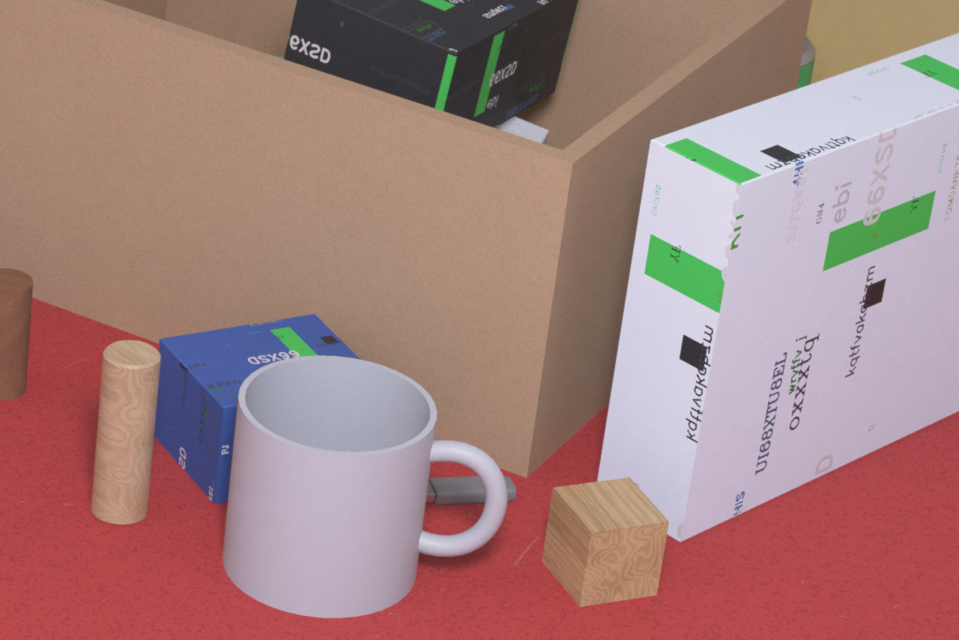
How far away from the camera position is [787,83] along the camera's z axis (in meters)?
1.85

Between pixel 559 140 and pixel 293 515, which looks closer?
pixel 293 515

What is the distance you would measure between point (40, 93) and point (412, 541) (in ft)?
1.09

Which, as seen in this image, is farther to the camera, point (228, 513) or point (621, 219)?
point (621, 219)

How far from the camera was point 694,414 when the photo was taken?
161.1cm

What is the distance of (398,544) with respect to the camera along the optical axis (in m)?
1.55

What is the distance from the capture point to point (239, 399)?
1.54 m

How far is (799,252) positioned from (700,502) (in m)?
0.13

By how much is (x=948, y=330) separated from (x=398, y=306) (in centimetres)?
28.6

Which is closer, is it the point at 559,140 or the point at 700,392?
the point at 700,392

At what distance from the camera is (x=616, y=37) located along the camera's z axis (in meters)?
1.90

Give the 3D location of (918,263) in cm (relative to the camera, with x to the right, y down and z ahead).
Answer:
(21.6, -2.8, 169.7)

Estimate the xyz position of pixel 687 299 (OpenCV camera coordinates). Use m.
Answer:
(0.096, -0.010, 1.594)

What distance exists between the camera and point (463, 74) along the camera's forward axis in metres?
1.76

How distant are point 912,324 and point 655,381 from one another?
16.5 centimetres

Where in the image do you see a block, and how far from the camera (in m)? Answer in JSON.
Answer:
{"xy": [604, 541], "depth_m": 1.568}

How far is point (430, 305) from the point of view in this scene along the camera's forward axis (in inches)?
65.58

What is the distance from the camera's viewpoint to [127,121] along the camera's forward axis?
1.71 m

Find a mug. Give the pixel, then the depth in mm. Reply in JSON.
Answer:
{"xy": [339, 502], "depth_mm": 1519}
